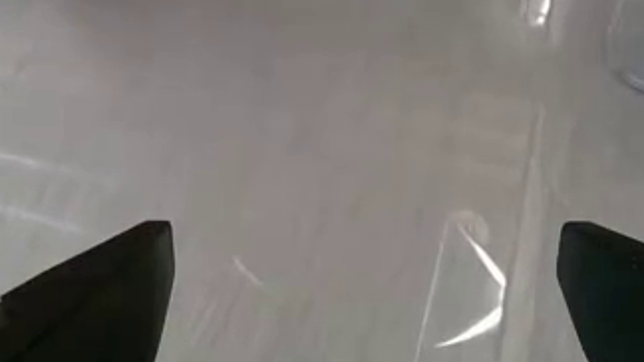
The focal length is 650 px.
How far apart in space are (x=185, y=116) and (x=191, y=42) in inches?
1.88

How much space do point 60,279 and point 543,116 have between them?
25.4 centimetres

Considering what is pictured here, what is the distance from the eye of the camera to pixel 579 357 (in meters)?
0.24

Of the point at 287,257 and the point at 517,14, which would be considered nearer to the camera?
the point at 287,257

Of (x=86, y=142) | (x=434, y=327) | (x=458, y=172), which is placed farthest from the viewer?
(x=86, y=142)

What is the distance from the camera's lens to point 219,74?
32.8cm

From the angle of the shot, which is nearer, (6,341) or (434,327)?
(6,341)

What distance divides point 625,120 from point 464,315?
0.12m

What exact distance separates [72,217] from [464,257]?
0.582ft

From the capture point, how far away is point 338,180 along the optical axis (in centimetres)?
29.2

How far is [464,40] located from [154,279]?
256 millimetres

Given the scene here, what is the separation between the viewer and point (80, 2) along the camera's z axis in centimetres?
36.6

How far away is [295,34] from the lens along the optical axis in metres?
0.34

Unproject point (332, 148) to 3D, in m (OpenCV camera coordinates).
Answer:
(0.005, -0.016, 0.300)

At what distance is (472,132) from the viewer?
0.29 metres

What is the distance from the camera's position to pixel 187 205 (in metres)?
0.29

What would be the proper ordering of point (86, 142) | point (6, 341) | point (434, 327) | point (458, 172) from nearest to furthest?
point (6, 341) < point (434, 327) < point (458, 172) < point (86, 142)

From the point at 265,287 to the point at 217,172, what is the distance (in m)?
0.06

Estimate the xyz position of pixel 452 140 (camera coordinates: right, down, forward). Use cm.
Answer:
(5.9, -1.9, 29.4)

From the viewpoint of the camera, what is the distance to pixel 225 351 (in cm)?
26.2

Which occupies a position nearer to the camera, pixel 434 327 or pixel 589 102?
pixel 434 327

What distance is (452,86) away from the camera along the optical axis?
0.31 meters

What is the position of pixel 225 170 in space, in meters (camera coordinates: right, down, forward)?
(-0.045, -0.006, 0.301)
